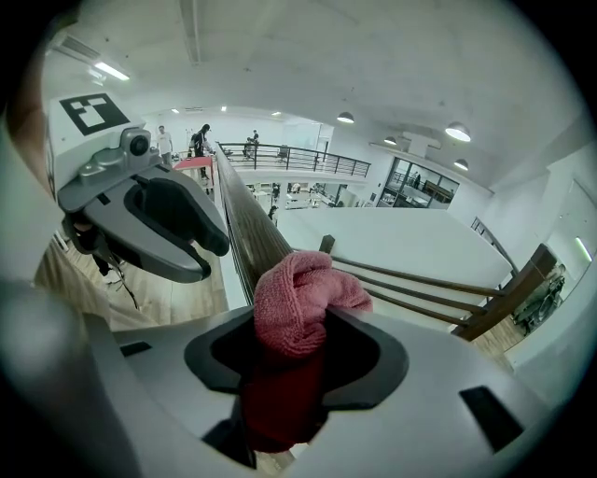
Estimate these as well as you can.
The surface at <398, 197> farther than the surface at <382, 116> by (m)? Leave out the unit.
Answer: 2.25
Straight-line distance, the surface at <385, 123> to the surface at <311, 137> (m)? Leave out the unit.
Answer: 3.72
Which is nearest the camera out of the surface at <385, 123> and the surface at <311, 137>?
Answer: surface at <385, 123>
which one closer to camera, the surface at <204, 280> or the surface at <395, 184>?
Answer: surface at <204, 280>
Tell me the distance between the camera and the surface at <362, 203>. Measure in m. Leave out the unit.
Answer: 8.06
